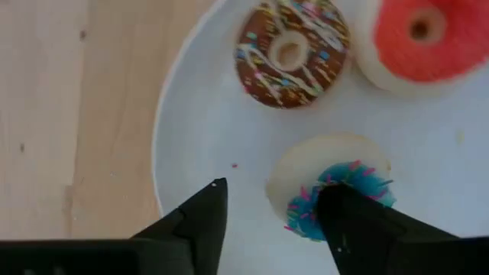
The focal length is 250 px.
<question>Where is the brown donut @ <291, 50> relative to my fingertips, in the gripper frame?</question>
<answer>right 0.3 inches, then up 2.2 inches, then forward 0.4 inches</answer>
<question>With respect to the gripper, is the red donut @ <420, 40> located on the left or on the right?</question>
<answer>right</answer>
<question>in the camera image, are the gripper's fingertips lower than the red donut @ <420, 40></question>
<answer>yes</answer>
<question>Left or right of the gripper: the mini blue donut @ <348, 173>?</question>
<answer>right</answer>
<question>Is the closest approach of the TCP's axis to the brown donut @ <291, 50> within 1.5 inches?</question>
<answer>no</answer>
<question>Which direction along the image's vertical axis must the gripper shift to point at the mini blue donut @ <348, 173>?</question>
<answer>up</answer>
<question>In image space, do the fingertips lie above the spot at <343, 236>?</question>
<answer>yes</answer>
